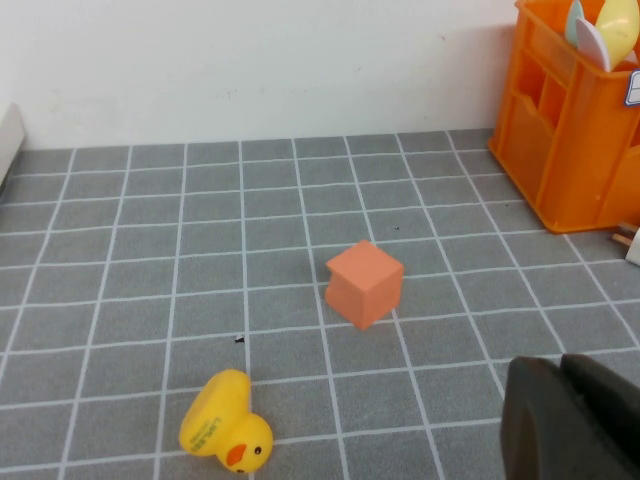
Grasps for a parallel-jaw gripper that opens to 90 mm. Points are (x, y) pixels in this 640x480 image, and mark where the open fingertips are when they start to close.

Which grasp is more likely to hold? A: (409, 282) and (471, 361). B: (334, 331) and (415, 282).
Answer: B

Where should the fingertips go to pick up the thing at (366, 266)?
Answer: [[321, 278], [390, 324]]

